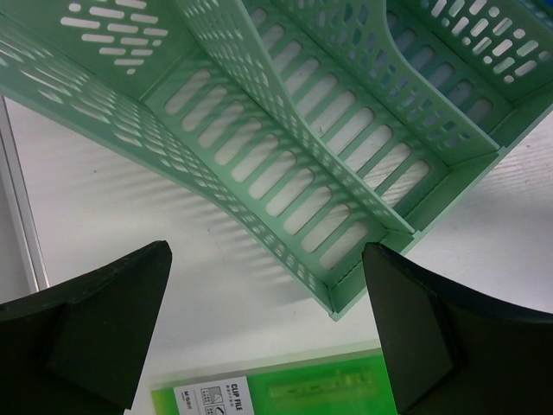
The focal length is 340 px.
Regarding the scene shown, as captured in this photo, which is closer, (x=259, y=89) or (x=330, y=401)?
(x=259, y=89)

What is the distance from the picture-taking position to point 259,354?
321 millimetres

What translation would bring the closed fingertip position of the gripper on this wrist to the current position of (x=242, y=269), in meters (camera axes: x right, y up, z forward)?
(-0.029, -0.038, 0.173)

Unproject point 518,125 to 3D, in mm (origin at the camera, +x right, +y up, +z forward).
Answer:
(185, 67, 259)

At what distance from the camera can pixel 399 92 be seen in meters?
0.27

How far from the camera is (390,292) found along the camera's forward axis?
11.5cm

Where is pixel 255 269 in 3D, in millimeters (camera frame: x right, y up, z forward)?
(-23, -54, 322)

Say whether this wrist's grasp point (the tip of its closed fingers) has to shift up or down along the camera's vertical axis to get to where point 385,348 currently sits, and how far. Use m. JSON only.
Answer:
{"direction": "down", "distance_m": 0.033}

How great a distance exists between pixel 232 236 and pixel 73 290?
0.774ft

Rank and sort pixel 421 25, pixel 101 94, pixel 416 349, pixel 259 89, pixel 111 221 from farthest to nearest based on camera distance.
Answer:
pixel 111 221 → pixel 421 25 → pixel 259 89 → pixel 101 94 → pixel 416 349

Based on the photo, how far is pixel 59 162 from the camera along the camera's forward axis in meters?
0.34

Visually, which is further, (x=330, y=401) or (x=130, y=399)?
(x=330, y=401)

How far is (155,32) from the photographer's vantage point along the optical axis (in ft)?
0.84

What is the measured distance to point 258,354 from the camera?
1.054ft

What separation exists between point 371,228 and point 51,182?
321mm

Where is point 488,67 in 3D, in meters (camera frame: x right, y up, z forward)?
(0.181, 0.125, 0.288)

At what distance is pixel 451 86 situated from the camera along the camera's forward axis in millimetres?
302

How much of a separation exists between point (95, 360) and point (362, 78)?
0.949 feet

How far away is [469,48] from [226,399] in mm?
385

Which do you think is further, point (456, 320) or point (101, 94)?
point (101, 94)

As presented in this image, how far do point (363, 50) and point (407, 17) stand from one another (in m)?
0.09

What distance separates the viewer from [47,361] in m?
0.07

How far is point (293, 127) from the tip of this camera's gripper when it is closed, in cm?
15.0

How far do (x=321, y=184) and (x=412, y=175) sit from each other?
8.3 centimetres

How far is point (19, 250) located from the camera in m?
0.35

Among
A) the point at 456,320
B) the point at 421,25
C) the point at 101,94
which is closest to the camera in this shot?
the point at 456,320

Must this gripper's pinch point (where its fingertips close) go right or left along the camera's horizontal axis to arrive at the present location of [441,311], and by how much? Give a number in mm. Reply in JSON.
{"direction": "right", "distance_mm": 44}
